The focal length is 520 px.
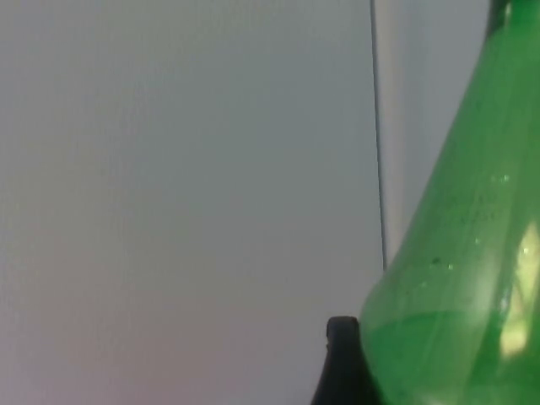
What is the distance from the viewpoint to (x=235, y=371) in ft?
0.980

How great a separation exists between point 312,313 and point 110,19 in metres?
0.192

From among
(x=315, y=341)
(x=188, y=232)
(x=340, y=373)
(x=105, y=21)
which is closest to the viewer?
(x=340, y=373)

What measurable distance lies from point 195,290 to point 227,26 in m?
0.133

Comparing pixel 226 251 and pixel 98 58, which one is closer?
pixel 98 58

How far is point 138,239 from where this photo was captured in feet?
0.828

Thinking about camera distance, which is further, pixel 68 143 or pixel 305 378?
pixel 305 378

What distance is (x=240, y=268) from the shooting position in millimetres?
281

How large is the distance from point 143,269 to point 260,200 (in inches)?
2.73

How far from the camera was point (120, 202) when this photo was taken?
0.244 meters

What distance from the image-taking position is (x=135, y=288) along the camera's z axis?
0.259 meters

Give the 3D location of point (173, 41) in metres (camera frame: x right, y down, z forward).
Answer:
(-0.045, -0.077, 0.234)

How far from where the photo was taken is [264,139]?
0.266 m

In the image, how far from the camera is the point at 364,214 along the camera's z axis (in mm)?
307

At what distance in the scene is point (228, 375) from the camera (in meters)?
0.297

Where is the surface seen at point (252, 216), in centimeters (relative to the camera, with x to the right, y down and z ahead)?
(-1.1, 0.2, 27.6)

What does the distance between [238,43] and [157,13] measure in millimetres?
40

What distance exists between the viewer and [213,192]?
0.861ft

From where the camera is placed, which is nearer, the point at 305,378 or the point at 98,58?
the point at 98,58

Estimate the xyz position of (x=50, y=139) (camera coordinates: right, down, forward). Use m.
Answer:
(-0.095, -0.031, 0.223)

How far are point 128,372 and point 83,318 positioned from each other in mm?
40

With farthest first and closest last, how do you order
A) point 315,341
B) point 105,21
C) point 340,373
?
1. point 315,341
2. point 105,21
3. point 340,373

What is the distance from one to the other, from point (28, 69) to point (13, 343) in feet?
0.406
